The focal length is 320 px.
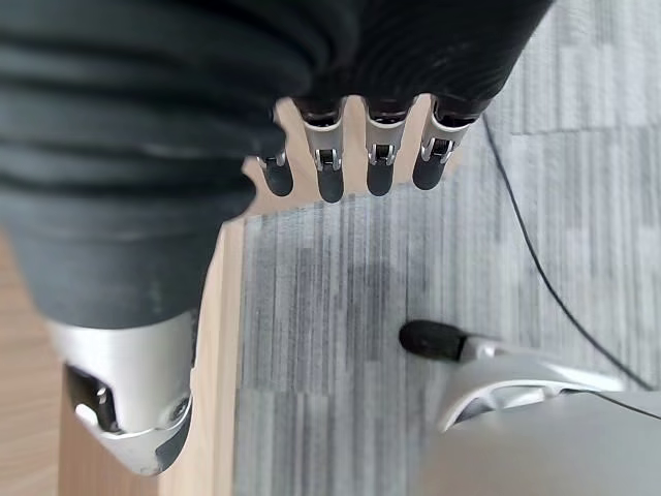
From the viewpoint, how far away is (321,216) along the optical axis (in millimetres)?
629

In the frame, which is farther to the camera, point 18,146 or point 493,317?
point 493,317

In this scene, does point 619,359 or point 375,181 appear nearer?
point 375,181

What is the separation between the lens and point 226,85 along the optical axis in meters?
0.05

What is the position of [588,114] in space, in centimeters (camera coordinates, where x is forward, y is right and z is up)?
(55.0, 46.3, 25.2)

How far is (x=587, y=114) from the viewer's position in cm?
55.0

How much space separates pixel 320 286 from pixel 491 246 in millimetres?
305

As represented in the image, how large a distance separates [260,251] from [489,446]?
50.7 centimetres

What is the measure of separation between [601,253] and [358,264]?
389mm

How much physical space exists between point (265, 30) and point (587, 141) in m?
0.70

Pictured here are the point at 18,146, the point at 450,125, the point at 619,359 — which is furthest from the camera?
the point at 619,359

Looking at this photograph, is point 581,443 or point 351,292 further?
point 351,292

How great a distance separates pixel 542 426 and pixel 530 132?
0.53 metres

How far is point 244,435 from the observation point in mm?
624

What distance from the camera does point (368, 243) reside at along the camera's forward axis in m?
0.61

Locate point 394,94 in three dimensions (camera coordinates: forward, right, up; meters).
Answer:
(0.080, 0.020, 0.041)

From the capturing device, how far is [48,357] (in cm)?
59.8

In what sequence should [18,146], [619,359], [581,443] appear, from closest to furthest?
1. [18,146]
2. [581,443]
3. [619,359]

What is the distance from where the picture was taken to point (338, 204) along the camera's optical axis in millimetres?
622

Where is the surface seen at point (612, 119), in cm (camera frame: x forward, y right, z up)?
(54.2, 49.9, 24.1)

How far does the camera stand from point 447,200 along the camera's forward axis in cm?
58.2

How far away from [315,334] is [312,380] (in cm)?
8.5

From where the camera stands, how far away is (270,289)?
0.64 m
